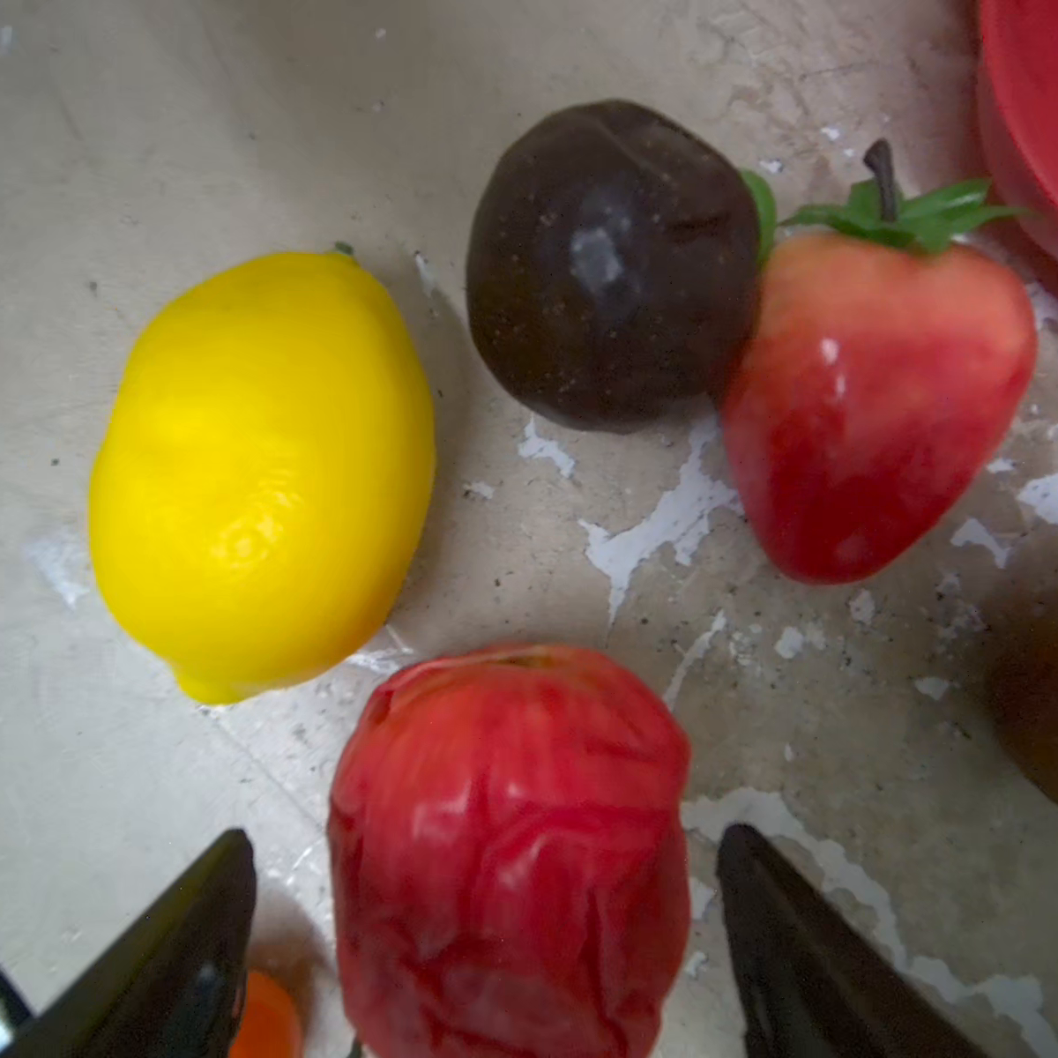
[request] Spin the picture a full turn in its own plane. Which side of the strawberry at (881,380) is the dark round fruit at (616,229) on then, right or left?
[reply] left
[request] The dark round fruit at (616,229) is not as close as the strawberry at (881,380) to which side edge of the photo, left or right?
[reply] right
